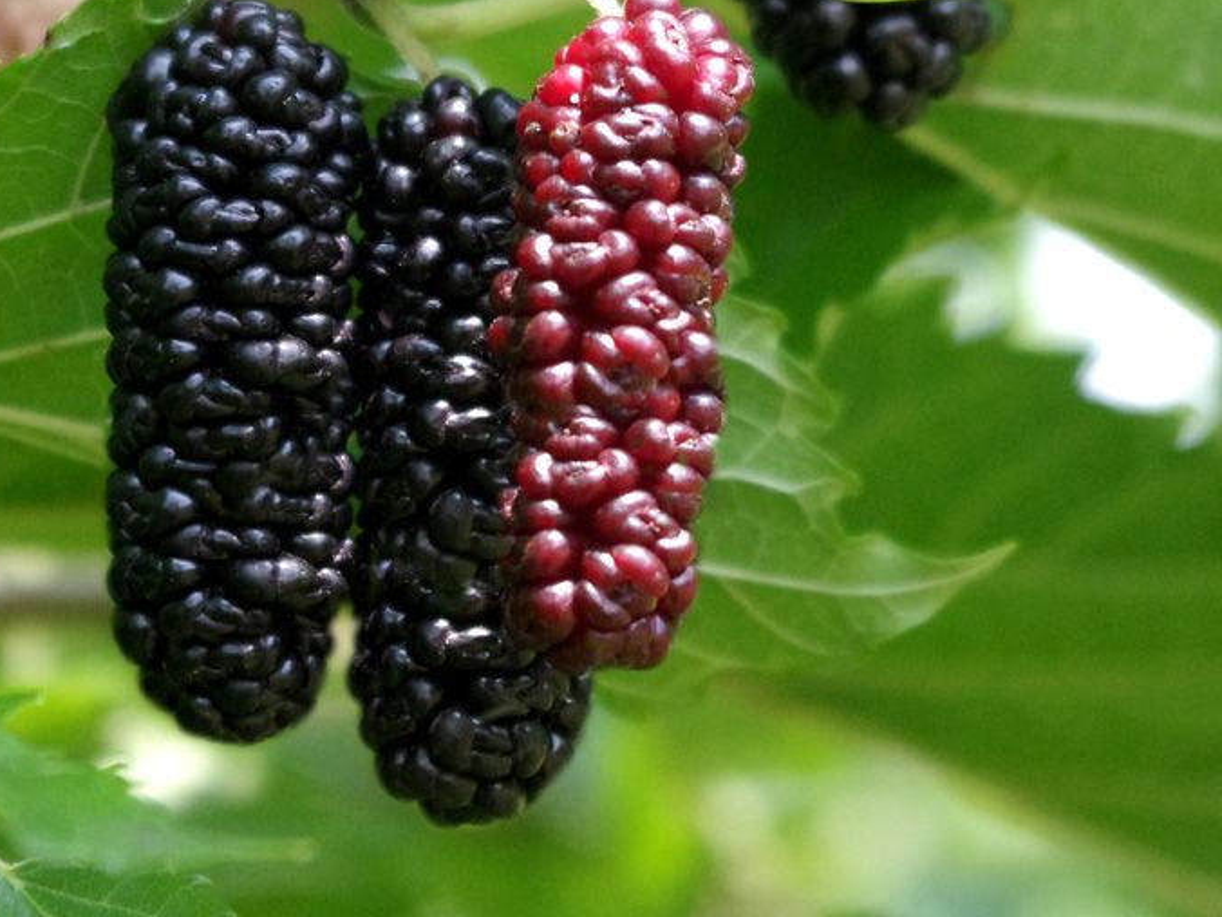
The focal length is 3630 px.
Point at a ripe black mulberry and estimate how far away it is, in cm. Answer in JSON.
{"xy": [441, 474], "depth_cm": 16.1}
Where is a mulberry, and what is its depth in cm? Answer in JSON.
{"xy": [230, 362], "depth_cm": 16.1}
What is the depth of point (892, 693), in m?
0.259
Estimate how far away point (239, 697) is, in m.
0.162
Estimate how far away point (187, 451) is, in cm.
16.1
